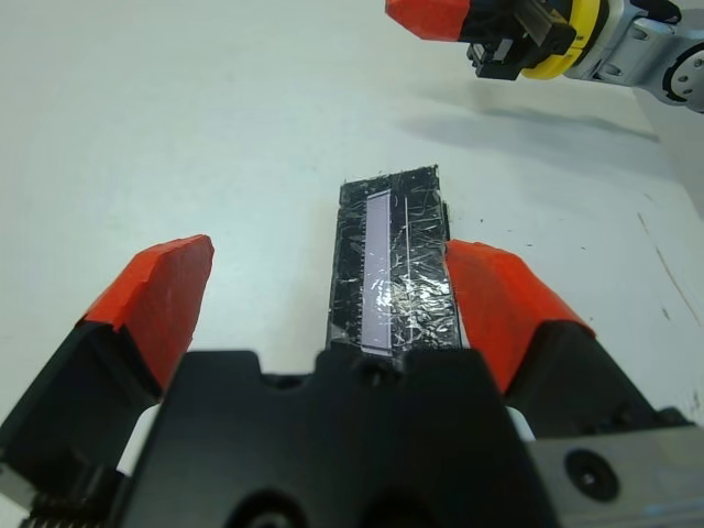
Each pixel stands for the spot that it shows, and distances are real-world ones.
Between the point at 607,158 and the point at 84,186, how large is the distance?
0.37 meters

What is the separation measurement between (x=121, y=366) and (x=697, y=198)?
0.37 meters

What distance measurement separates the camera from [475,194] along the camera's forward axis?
22.4 cm

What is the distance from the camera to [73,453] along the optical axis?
61 mm

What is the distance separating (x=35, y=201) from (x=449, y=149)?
0.895ft

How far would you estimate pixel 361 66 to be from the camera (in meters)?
0.29

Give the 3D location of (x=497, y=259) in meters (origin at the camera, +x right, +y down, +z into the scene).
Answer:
(0.047, -0.005, 0.094)

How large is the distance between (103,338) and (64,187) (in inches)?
7.38

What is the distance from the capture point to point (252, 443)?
1.86 inches

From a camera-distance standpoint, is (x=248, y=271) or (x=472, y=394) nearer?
(x=472, y=394)

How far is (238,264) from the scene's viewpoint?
184mm

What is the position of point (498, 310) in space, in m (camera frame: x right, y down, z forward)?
(0.044, 0.009, 0.088)

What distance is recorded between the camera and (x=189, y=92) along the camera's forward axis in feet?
0.84

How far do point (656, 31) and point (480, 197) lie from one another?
0.15 m

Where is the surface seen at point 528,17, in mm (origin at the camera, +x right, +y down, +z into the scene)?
(118, -155, 195)

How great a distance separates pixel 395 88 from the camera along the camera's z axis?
0.910ft

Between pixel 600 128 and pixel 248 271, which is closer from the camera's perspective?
pixel 248 271

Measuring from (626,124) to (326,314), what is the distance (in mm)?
313

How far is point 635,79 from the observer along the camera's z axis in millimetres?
226

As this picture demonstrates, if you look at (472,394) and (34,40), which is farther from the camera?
(34,40)

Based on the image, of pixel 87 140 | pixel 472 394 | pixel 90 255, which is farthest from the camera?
pixel 87 140

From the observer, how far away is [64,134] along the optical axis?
224 mm

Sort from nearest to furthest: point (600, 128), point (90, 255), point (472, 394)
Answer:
point (472, 394)
point (90, 255)
point (600, 128)
